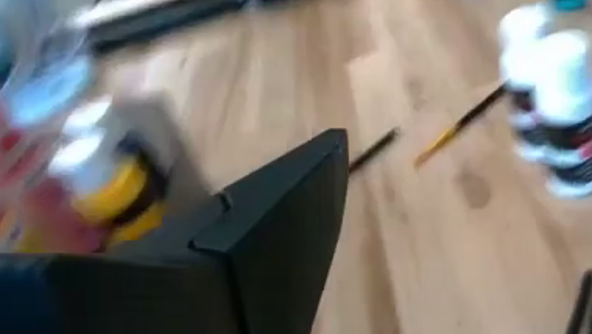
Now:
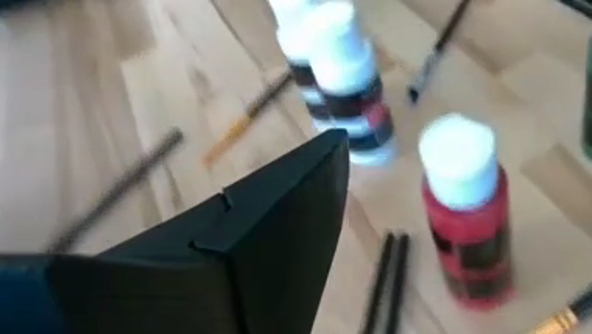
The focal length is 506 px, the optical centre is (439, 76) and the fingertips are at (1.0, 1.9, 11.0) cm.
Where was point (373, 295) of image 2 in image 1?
out of view
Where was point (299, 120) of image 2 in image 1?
[502, 140]
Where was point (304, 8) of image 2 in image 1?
[534, 38]
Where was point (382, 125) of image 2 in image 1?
out of view
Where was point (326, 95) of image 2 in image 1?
[539, 122]
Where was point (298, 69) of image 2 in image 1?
[513, 92]
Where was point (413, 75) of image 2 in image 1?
out of view
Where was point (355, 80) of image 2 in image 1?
[578, 113]
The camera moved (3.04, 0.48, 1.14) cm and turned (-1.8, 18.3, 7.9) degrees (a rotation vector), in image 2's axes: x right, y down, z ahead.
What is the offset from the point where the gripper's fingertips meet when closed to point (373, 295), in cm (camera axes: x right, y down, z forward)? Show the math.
Same point in image 1: out of view, so can't triangulate
Depth by eye: about 24.0 cm
Right of the camera = (x - centre x) * depth / focal length = (373 - 439) * 24.0 / 506 = -3.1 cm
Down from the camera = (y - centre y) * depth / focal length = (295 - 76) * 24.0 / 506 = 10.4 cm
From the fingertips = (right, down, depth) - fingertips = (-3.1, 10.4, 24.0) - (1.0, 1.9, 11.0) = (-4.1, 8.5, 13.0) cm
Between the fingers? no
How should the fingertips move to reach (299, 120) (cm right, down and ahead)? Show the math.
Same point in image 1: (502, 140)
Lens distortion: small
With the camera's turn undone = (502, 140) rotated by (1.8, -18.3, -7.9) degrees = (347, 126)
Shift in x = 347 - 299 = 48 px
Pixels from centre = 347 - 439 = -92 px
Depth = (focal length * move right - pixels from centre * move ahead) / shift = (506 * 3.04 - (-92) * 1.14) / 48 = (1538.24 - (-104.88)) / 48 = 1643.12 / 48 = 34.2 cm
Right of the camera = (x - centre x) * depth / focal length = (299 - 439) * 34.2 / 506 = -9.5 cm
Down from the camera = (y - centre y) * depth / focal length = (120 - 76) * 34.2 / 506 = 3.0 cm
From the fingertips = (right, down, depth) - fingertips = (-9.5, 3.0, 34.2) - (1.0, 1.9, 11.0) = (-10.5, 1.1, 23.2) cm
Between the fingers? no
